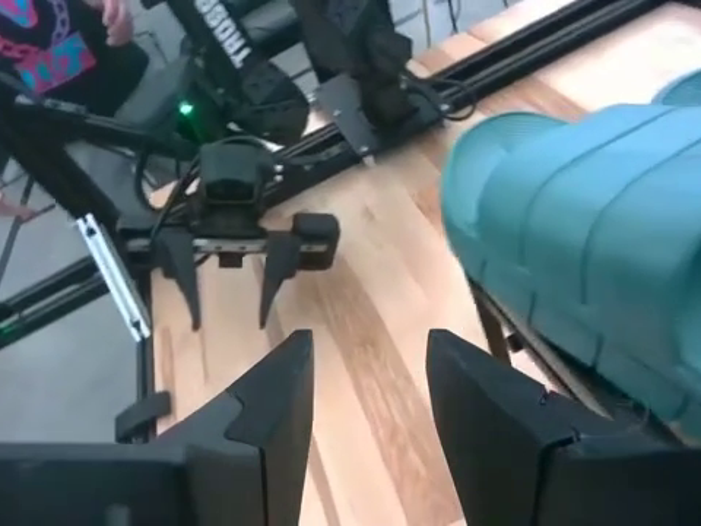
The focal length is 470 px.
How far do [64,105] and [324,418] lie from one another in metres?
0.38

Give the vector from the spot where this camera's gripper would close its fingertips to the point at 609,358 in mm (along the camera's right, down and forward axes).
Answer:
(76, 11, 41)

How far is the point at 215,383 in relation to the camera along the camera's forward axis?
0.43 m

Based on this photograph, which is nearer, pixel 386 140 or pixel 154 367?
pixel 154 367

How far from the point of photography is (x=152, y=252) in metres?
0.39

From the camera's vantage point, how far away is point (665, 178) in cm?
13.8

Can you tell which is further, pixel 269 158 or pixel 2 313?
pixel 2 313

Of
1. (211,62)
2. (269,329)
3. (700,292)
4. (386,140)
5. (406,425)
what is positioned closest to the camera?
(700,292)

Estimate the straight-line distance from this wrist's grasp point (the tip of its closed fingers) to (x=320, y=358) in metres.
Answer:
0.32

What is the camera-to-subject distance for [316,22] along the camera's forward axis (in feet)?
1.58

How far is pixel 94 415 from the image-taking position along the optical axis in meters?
1.51

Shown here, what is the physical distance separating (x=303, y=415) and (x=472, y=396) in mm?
30

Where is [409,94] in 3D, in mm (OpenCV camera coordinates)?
(72, -207, 586)

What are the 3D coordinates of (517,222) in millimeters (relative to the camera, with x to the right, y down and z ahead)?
(57, -14, 166)

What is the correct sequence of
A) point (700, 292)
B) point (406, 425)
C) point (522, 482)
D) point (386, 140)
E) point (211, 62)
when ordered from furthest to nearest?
point (386, 140) > point (211, 62) > point (406, 425) > point (700, 292) > point (522, 482)

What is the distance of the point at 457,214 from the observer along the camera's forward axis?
20.2cm

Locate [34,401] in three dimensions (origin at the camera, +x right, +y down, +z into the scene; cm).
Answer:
(-114.6, 50.0, 164.5)

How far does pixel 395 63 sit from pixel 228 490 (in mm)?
537

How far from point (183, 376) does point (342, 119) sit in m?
0.37

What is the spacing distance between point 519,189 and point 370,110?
438 millimetres

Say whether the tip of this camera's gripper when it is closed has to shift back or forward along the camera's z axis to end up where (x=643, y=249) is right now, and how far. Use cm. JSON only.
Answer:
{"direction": "forward", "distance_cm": 2.2}

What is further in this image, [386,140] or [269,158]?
[386,140]

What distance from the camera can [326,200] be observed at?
0.56 m

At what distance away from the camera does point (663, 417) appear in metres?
0.14

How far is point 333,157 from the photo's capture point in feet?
1.90

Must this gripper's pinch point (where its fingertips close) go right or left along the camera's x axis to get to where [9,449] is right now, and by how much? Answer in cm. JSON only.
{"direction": "left", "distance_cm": 3.0}

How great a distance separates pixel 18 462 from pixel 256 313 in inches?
17.71
